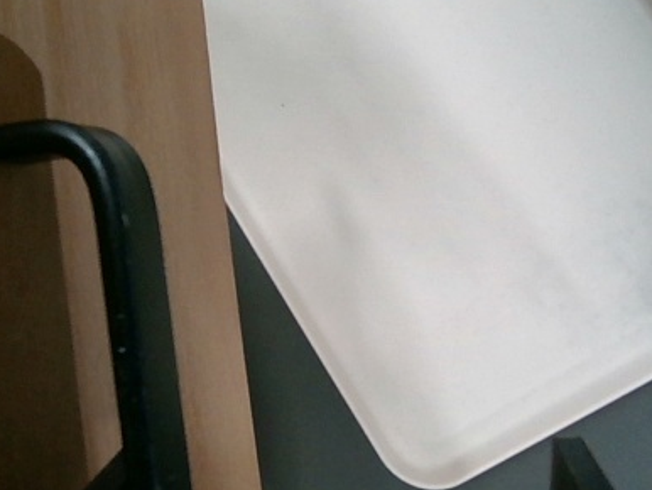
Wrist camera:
Operator: What direction, left or right, puts the gripper in line with the thin black handle @ 108,164? Reply in plain English.
Robot: Measured against the claw, the thin black handle @ 108,164 lies left.
Operator: camera view, up or down, to get the fingers pointed at the thin black handle @ 108,164
Reply in plain English.
Robot: In the gripper's camera frame, the direction toward the thin black handle @ 108,164 is up.
